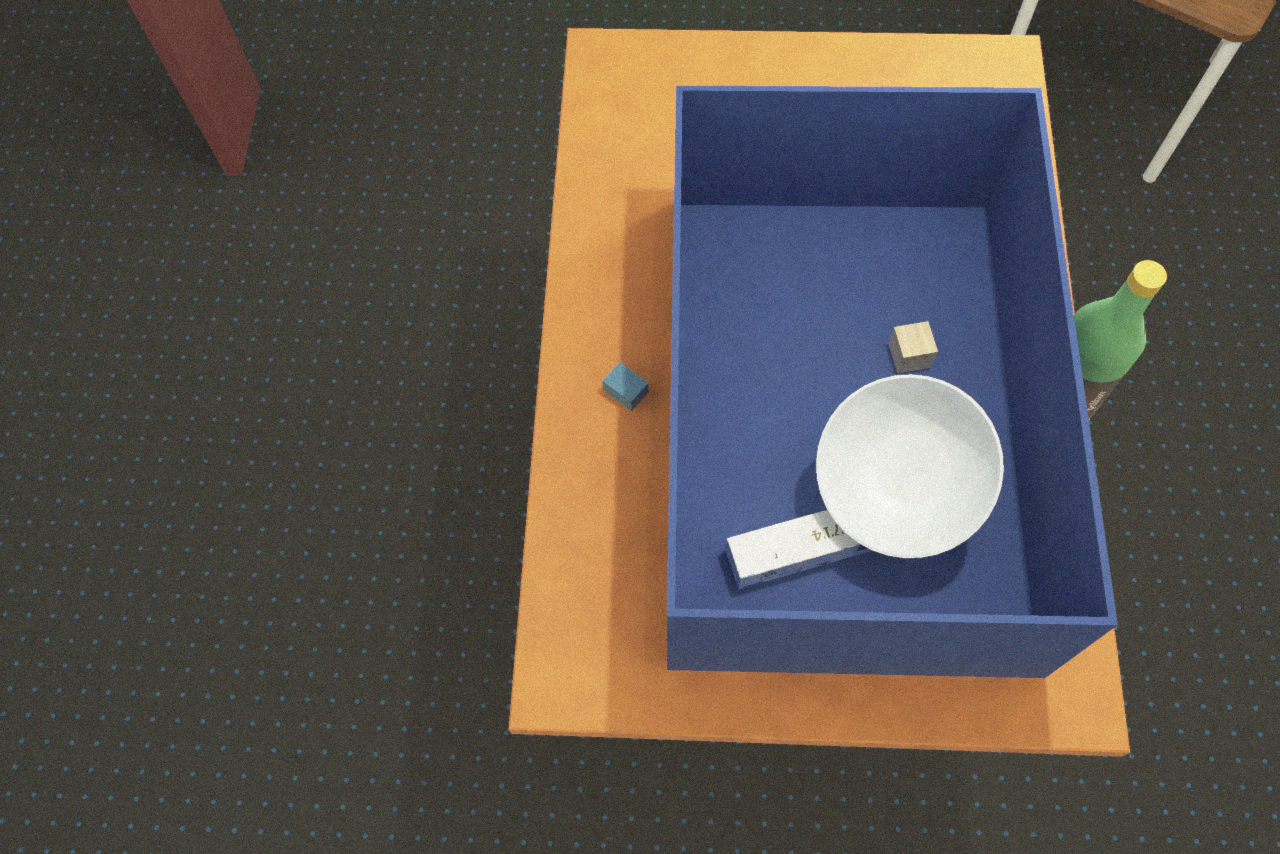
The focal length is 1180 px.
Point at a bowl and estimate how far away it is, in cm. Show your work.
Location: (909, 466)
Endpoints: (816, 466), (1002, 466)
Size in the image = 1002 - 816 = 186 px
True size ≈ 19.0 cm
Depth = focal length × true size / size in the image = 1180 × 19.0 / 186 = 120.5 cm
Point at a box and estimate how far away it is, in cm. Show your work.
Location: (789, 548)
Endpoints: (730, 564), (844, 531)
Size in the image = √((844 - 730)² + (564 - 531)²) = 119 px
True size ≈ 12.9 cm
Depth = focal length × true size / size in the image = 1180 × 12.9 / 119 = 127.9 cm
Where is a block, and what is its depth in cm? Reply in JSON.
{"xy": [625, 386], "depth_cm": 136.6}
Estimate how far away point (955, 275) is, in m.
1.444
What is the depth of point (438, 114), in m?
2.689
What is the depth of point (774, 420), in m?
1.369
